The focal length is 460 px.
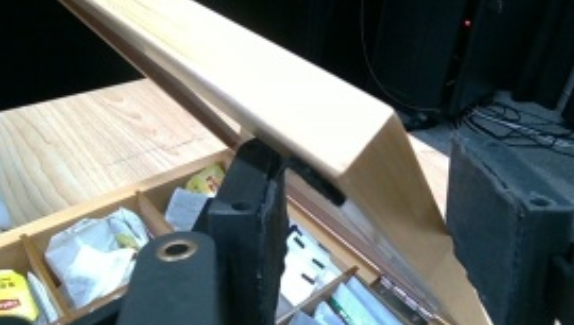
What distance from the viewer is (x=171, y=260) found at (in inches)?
2.66

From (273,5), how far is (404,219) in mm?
1402

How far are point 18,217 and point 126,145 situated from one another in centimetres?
12.3

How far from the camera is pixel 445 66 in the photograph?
64.55 inches

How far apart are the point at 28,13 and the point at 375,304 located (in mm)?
926

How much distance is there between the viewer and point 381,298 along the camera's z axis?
266 mm

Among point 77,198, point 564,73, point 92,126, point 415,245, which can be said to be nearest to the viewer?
point 415,245

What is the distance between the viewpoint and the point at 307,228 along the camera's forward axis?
0.31 m

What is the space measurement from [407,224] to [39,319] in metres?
0.24

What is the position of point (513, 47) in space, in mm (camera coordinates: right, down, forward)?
(968, -489, 1864)

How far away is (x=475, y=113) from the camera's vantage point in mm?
1965

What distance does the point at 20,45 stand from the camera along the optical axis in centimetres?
93.5

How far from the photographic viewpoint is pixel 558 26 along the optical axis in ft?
5.99

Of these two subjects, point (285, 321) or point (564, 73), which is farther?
point (564, 73)

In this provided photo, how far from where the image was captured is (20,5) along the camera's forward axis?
2.943 ft

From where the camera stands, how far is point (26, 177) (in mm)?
441

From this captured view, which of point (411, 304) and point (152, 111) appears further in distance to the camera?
point (152, 111)

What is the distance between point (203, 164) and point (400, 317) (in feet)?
0.59

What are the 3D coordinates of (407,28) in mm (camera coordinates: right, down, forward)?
(448, -497, 1657)

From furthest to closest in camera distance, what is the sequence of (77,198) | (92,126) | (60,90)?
(60,90), (92,126), (77,198)

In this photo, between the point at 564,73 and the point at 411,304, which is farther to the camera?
the point at 564,73

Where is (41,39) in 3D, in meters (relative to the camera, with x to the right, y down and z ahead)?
(-0.488, -0.248, 0.954)

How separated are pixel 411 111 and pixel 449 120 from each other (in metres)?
0.18
